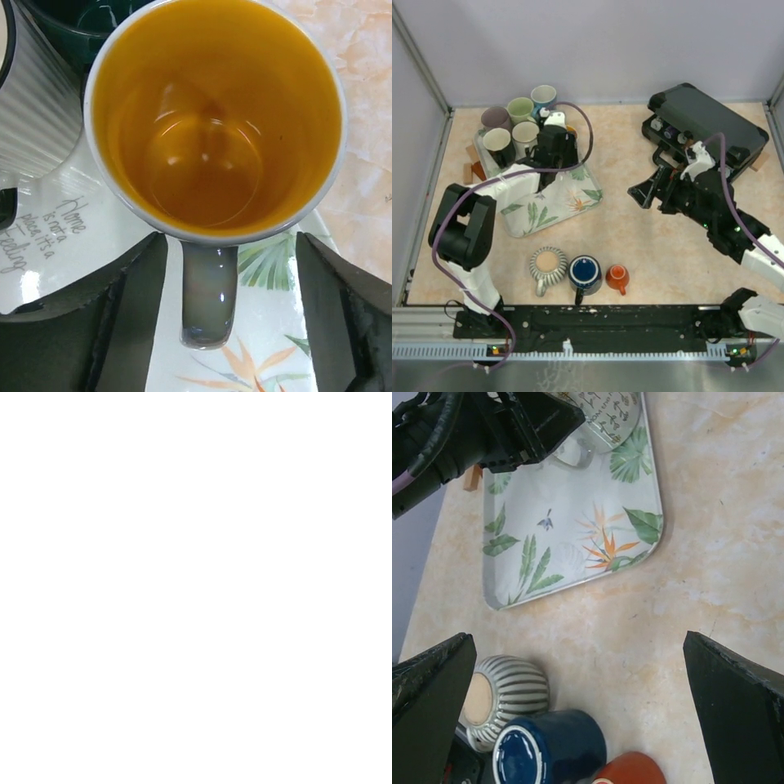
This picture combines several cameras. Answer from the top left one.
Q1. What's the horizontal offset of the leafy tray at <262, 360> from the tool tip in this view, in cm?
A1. 2.1 right

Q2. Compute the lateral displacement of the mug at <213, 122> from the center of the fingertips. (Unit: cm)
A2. 0.9 left

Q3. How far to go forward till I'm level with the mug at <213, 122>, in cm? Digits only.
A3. 6.2

